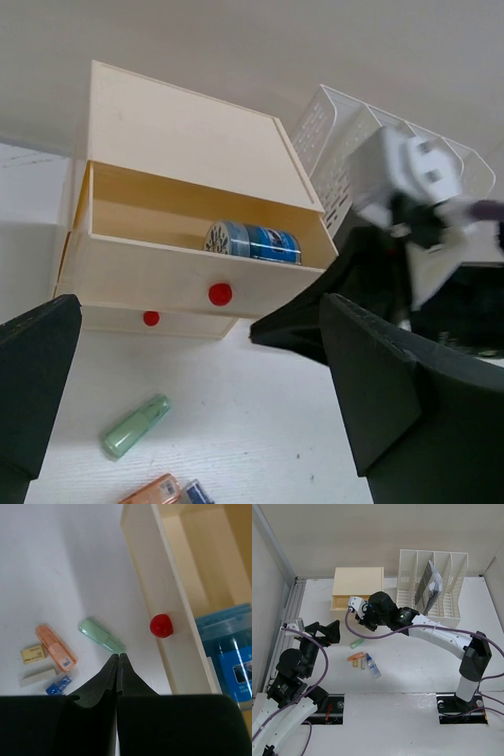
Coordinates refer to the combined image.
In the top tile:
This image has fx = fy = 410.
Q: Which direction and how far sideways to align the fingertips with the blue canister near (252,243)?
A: Right by 3.9 centimetres.
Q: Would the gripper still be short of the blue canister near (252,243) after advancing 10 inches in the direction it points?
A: No.
